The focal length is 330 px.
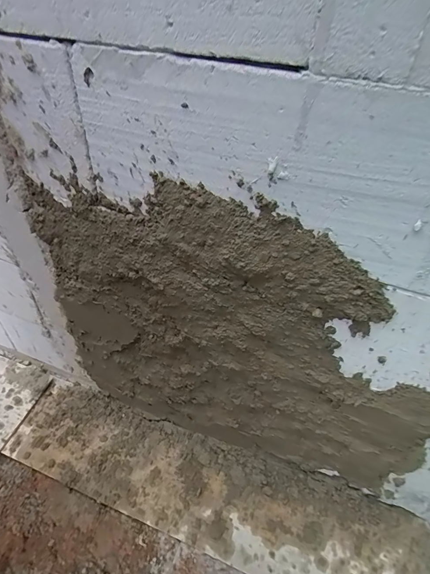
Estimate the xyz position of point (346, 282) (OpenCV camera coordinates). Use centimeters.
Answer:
(17.2, -0.3, 44.5)

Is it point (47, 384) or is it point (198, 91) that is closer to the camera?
point (198, 91)

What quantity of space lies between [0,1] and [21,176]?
218mm

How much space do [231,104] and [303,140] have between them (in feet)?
0.283

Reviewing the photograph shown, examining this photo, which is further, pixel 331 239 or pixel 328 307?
pixel 328 307

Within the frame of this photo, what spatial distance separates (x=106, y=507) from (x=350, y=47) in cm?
97.3

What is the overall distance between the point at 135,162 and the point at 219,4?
0.643 ft

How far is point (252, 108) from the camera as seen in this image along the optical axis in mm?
369

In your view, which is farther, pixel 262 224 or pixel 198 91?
pixel 262 224

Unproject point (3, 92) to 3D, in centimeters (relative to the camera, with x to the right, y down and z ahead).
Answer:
(-28.9, -26.2, 47.1)

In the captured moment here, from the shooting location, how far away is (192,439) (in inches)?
33.95

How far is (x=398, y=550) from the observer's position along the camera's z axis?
2.292 ft

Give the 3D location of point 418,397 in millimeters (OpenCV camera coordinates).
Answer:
(324, 179, 523)

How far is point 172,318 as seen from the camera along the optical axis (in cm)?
61.7

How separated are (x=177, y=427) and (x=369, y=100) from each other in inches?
32.35

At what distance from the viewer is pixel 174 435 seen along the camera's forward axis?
869mm

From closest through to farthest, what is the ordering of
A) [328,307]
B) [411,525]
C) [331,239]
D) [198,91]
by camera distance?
[198,91], [331,239], [328,307], [411,525]

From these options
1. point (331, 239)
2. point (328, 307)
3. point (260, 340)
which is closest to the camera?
point (331, 239)

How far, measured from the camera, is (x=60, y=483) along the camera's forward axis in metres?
0.822

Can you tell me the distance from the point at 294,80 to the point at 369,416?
53.0cm

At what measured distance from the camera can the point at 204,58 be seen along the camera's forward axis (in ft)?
1.178

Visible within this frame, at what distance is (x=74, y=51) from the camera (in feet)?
1.327

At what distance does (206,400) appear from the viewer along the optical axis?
2.490 ft
